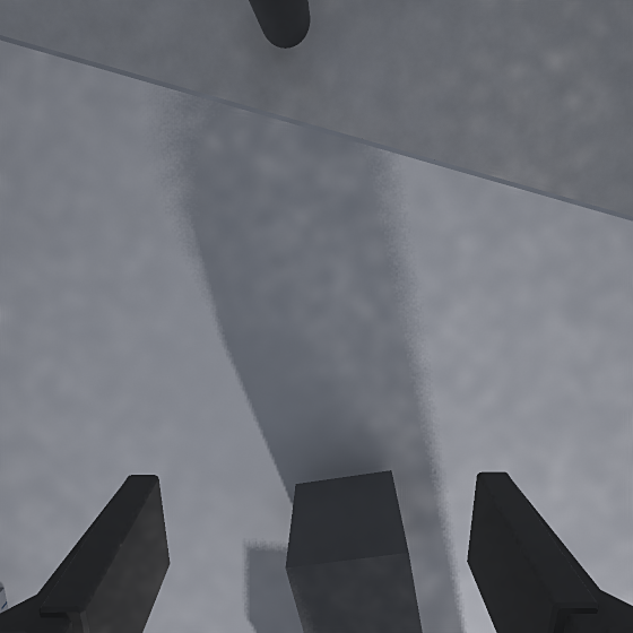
The spot at (x=96, y=71) sits 16.3 cm from the camera.
Behind the cube at (x=350, y=557), at a greater camera distance, sits the spot at (x=192, y=88), by 62.1 cm.
Between the spot at (x=132, y=162) and the spot at (x=346, y=449), the one closer to the camera is the spot at (x=132, y=162).
The 3D distance between the spot at (x=96, y=71) and the cube at (x=350, y=557) comes to 21.6 cm.
